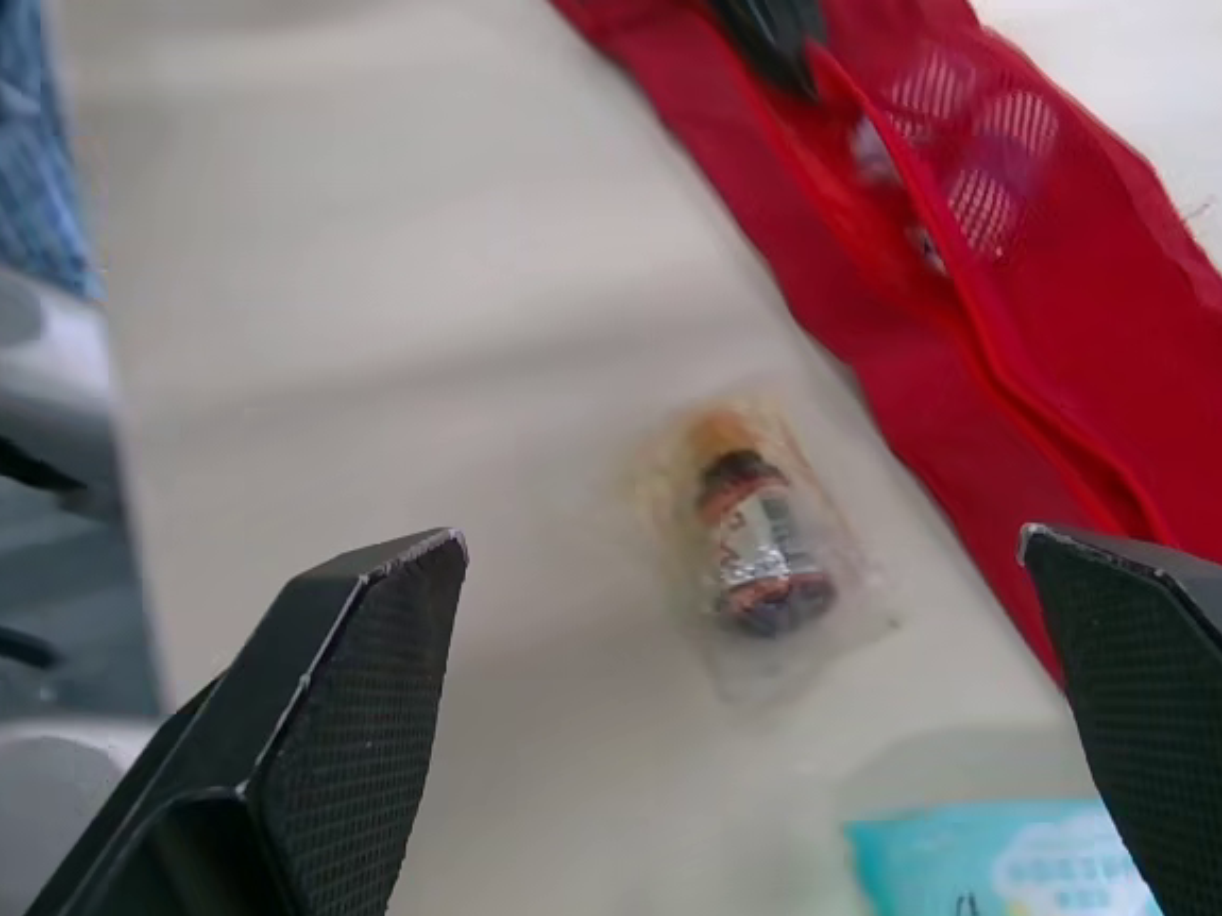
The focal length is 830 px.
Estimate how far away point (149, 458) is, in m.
0.216
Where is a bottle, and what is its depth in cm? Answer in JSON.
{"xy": [772, 585], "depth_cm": 20.4}
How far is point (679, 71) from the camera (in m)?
0.315
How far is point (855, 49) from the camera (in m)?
0.328
